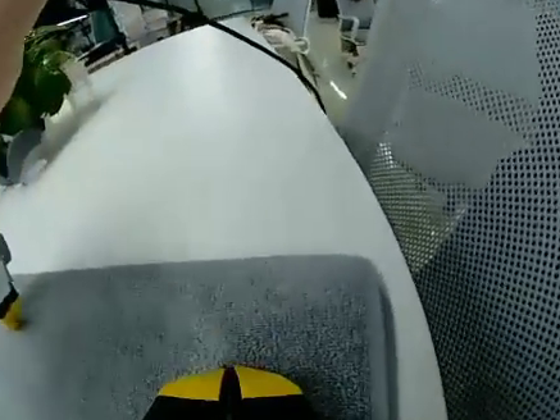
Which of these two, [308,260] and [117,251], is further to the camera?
[117,251]

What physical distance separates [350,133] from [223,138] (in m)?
0.12

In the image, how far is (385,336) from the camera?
4.54 inches

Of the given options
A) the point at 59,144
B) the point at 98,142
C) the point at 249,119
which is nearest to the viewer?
the point at 249,119

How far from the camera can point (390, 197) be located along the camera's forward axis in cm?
19.1

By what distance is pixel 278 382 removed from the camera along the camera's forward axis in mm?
87

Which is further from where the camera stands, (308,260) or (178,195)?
(178,195)

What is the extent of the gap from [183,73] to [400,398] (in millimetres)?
588

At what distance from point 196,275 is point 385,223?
121mm

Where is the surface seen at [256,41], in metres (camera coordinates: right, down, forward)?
(-0.040, -0.421, 0.581)

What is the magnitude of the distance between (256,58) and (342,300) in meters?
0.48

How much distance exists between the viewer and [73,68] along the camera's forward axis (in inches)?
17.22

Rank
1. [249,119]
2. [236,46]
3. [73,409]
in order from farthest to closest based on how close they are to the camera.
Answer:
[236,46] → [249,119] → [73,409]

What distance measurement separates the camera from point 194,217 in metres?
0.19

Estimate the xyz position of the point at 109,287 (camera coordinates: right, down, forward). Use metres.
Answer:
(-0.115, 0.051, 0.153)

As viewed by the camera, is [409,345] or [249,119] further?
[249,119]

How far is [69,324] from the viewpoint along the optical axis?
0.440 feet

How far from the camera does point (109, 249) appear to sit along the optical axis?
0.18 metres

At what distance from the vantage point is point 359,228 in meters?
0.16

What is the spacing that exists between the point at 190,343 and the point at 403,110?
0.690ft

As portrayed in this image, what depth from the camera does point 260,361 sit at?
112 mm

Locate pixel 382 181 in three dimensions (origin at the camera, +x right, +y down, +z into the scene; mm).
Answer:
(80, -24, 201)
